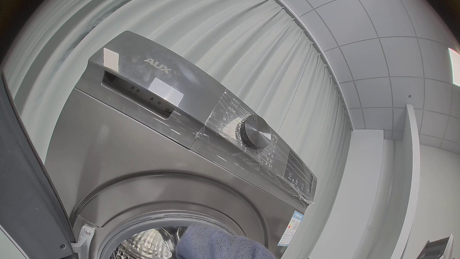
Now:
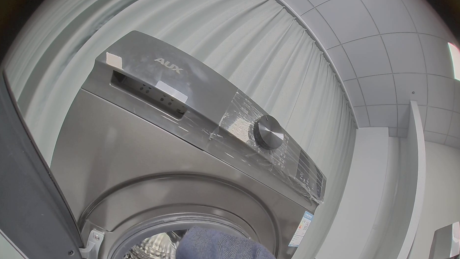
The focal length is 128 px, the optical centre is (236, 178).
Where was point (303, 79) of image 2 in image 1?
[299, 80]
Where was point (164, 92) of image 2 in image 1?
[151, 92]
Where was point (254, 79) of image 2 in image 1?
[250, 79]
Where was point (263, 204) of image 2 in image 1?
[250, 203]
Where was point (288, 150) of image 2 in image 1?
[276, 150]
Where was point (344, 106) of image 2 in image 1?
[340, 108]
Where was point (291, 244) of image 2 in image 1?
[280, 244]
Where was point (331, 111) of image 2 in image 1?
[327, 112]
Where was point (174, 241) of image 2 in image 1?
[165, 239]
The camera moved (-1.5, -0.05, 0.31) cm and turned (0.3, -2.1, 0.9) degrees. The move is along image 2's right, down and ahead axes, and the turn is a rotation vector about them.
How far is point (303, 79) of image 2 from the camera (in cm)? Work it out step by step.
Same point in image 1: (299, 80)
Lens distortion: too large to triangulate
Depth by eye ≈ 102.9 cm
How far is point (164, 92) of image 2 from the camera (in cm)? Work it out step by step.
Same point in image 1: (151, 92)
Lens distortion: too large to triangulate
Depth by eye ≈ 12.7 cm
